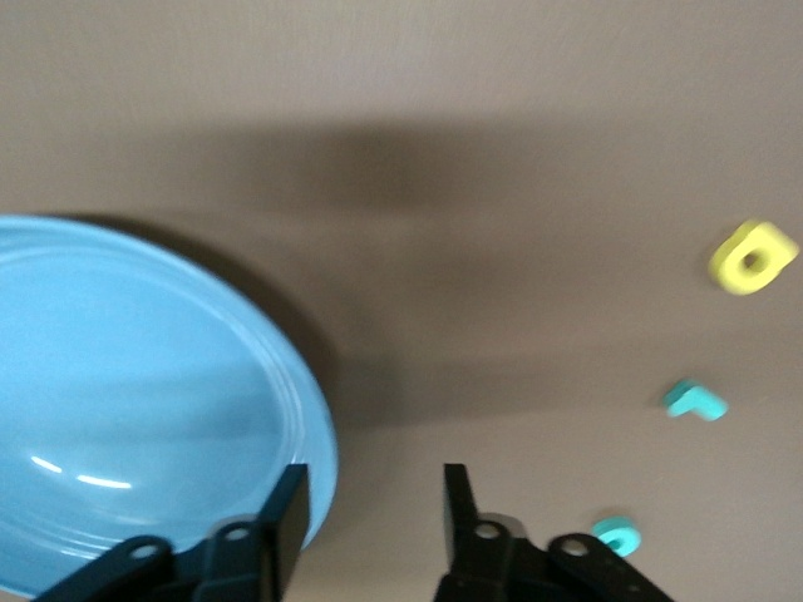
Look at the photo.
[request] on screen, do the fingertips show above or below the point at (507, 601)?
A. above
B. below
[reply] A.
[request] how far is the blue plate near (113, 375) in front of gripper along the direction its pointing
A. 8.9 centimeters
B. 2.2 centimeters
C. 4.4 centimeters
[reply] C.
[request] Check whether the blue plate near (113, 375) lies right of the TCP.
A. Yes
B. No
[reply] B.
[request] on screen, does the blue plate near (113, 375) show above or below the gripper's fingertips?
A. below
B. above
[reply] B.
